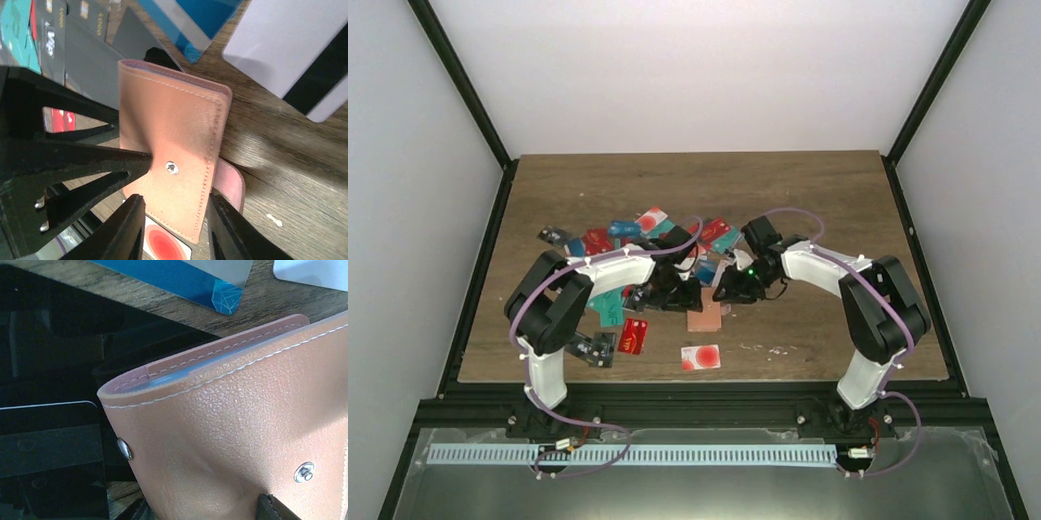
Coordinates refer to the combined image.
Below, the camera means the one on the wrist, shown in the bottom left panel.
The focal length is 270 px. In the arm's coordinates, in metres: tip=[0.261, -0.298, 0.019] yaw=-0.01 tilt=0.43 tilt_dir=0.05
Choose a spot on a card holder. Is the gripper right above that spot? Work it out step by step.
Card holder: at (243, 427)
Where the gripper would land: (207, 513)
Error right in the picture ≈ 0.007 m
Error up in the picture ≈ 0.036 m
Picture right, in the arm's axes = (cos(yaw), sin(yaw)) = (cos(-0.01), sin(-0.01)) = (1.000, -0.010)
Picture up, in the arm's axes = (-sin(yaw), cos(yaw)) = (0.010, 1.000)
Move = error right × picture right + error up × picture up = 0.007 × (1.000, -0.010) + 0.036 × (0.010, 1.000) = (0.007, 0.036) m
New position = tip + move = (0.261, -0.298) + (0.007, 0.036) = (0.268, -0.262) m
Length of the move = √(0.007² + 0.036²) = 0.037 m
Lined up (within 0.02 m)? 0.037 ≥ 0.02, so no
